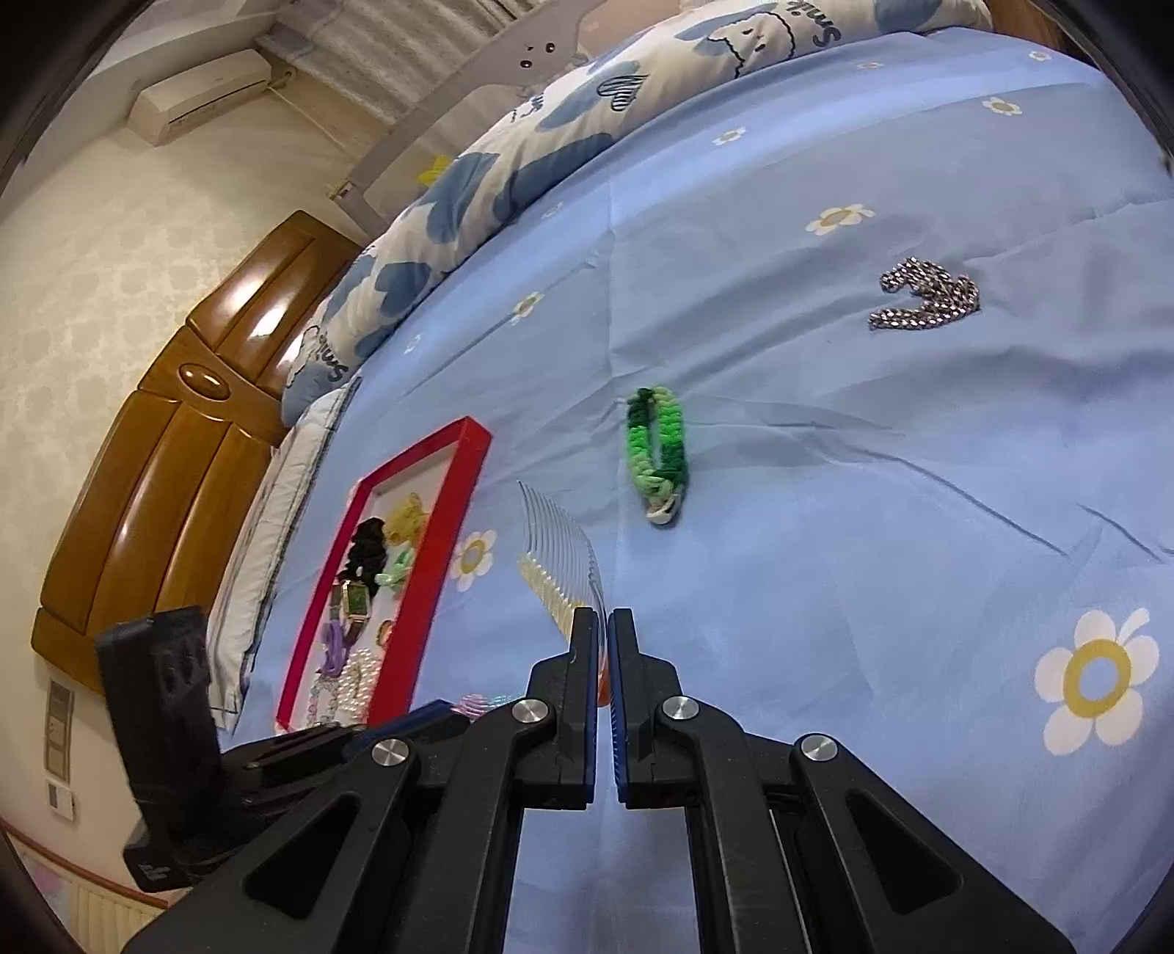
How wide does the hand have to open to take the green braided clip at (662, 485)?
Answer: 0.028 metres
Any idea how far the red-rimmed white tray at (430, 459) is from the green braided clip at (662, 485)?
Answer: 0.277 metres
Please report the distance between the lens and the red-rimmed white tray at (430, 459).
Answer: 0.404 metres
